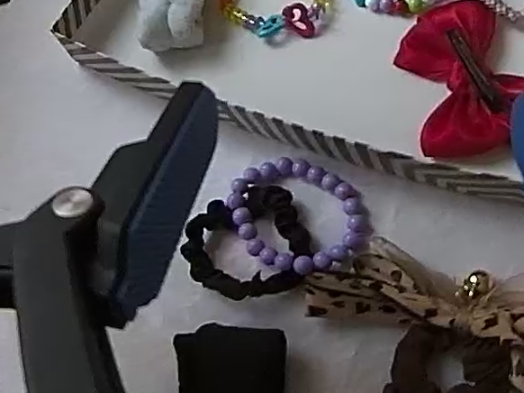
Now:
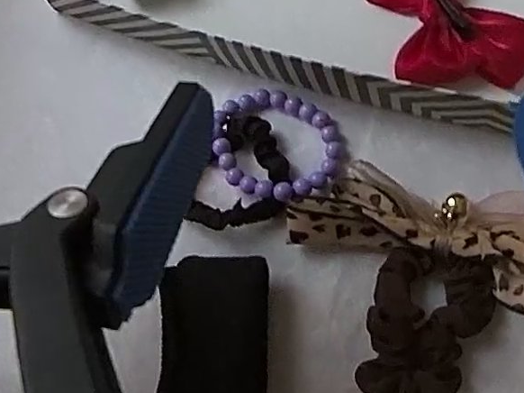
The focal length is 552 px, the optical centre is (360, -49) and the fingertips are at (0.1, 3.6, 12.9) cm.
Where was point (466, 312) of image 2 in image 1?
[481, 392]
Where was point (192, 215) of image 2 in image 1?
[210, 281]
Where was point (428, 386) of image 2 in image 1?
out of view
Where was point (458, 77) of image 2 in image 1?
[486, 150]
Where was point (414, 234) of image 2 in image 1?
[433, 313]
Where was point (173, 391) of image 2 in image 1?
out of view
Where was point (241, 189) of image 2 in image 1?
[261, 260]
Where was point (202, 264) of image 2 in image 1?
[220, 332]
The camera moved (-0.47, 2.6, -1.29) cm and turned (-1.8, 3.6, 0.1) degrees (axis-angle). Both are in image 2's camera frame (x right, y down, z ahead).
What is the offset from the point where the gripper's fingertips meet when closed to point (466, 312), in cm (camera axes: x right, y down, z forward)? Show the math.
Same point in image 1: (481, 392)
Lens distortion: too large to triangulate
Depth: about 19.5 cm
Right of the camera: about 4.5 cm
Down from the camera: about 15.3 cm
Offset = (right, down, depth) - fingertips = (4.5, 15.3, 19.5) - (0.1, 3.6, 12.9) = (4.4, 11.7, 6.6) cm
Between the fingers? no
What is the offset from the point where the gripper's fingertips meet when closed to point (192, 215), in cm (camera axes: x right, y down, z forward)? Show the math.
Same point in image 1: (210, 281)
Lens distortion: too large to triangulate
Depth: about 24.1 cm
Right of the camera: about -8.3 cm
Down from the camera: about 13.0 cm
Offset = (right, down, depth) - fingertips = (-8.3, 13.0, 24.1) - (0.1, 3.6, 12.9) = (-8.4, 9.4, 11.2) cm
Between the fingers? no
